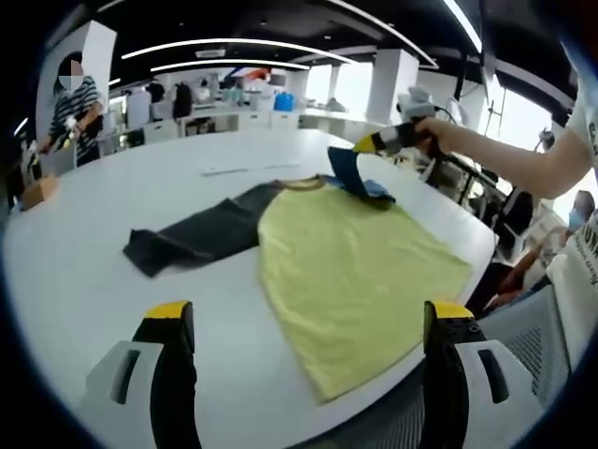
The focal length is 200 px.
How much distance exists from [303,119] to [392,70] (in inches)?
90.64

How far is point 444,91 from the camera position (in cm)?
295.6

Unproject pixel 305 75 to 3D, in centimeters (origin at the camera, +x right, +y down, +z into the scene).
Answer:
(-8.2, -485.7, 531.6)

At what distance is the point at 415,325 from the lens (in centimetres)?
20.4

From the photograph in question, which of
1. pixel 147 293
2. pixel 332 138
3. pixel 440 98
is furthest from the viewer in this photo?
pixel 440 98

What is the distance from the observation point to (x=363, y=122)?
293.0 centimetres

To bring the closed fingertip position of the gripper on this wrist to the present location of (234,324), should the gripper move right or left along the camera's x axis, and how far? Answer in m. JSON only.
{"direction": "left", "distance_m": 0.078}

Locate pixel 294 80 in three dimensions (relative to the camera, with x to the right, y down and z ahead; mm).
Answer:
(-419, -4621, 5351)

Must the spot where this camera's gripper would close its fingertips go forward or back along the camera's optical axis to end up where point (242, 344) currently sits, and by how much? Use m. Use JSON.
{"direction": "forward", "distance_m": 0.046}

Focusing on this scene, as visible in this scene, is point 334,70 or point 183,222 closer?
point 183,222

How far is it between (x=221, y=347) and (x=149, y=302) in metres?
0.12

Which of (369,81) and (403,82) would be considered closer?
(403,82)

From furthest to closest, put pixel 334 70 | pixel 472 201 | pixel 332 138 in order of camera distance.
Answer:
pixel 334 70
pixel 472 201
pixel 332 138

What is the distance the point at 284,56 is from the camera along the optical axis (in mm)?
4820

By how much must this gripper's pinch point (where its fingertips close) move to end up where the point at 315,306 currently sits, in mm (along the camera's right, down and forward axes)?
(12, 50, 98)

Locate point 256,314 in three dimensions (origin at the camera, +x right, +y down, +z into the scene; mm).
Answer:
(-58, 105, 202)

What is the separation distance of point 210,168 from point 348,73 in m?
6.06

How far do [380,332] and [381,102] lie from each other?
4632 mm

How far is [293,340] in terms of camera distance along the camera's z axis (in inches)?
7.25

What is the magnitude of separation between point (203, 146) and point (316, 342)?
0.82 m

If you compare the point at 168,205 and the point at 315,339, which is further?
the point at 168,205

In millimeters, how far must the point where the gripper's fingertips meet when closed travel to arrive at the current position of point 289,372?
103

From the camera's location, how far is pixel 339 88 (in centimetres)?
500.7

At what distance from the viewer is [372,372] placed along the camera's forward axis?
0.511ft

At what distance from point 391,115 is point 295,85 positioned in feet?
11.79

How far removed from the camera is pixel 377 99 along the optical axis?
12.020ft

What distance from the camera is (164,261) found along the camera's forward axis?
23.1 cm
